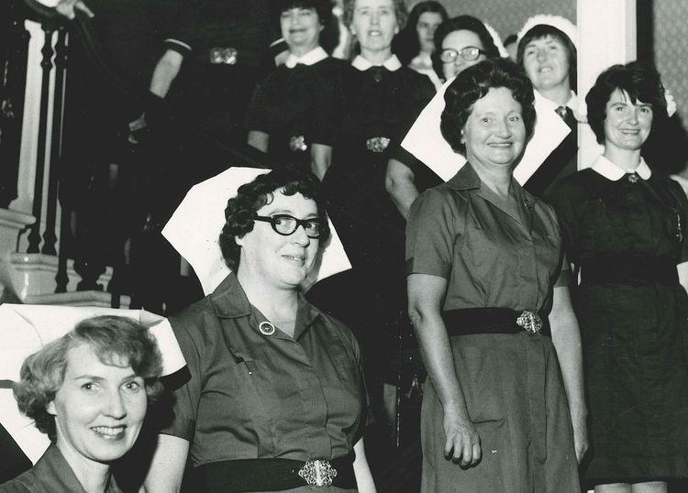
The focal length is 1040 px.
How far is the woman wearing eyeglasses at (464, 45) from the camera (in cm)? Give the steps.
Endpoints: (432, 66), (493, 38)
Actual size ≈ 29.7 cm
Apparent size = √((493 − 432)² + (66 − 38)²) = 67 px
Distance from the camera = focal length × actual size ÷ apparent size = 1040 × 29.7 ÷ 67 = 461.0 cm
